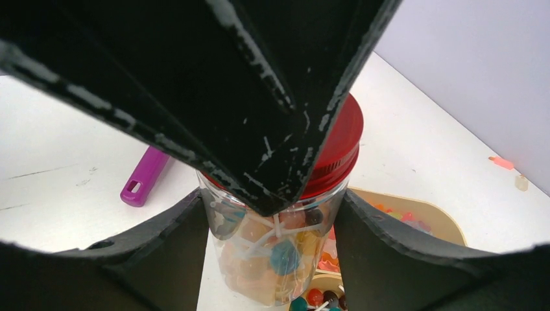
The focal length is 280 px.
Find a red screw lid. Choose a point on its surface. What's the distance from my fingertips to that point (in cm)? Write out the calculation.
Where the fingertips would meet: pixel (272, 191), depth ≈ 14.9 cm
Red screw lid: pixel (336, 160), depth ≈ 8.8 cm
Forward = object depth - fingertip depth = 8.8 - 14.9 = -6.1 cm
Right of the fingertips ≈ 2.1 cm
Down from the fingertips ≈ -1.7 cm
Straight-line distance = √(forward² + right² + down²) = √((-6.1)² + 2.1² + (-1.7)²) = 6.7 cm
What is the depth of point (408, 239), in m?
0.078
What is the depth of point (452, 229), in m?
0.292
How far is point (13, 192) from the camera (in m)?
0.291
